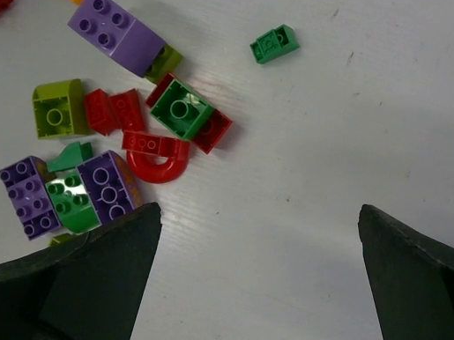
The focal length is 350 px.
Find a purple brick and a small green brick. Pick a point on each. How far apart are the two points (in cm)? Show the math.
Purple brick: pixel (109, 27), depth ≈ 22.8 cm
Small green brick: pixel (278, 42), depth ≈ 25.8 cm
Gap across the image ≈ 11.3 cm
Depth gap = 25.8 - 22.8 = 3.0 cm
Distance = sqrt(gap across the image^2 + depth gap^2) = sqrt(11.3^2 + 3.0^2) = 11.7 cm
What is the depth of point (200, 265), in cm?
28.8
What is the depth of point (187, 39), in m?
0.281
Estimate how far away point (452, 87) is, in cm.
26.5
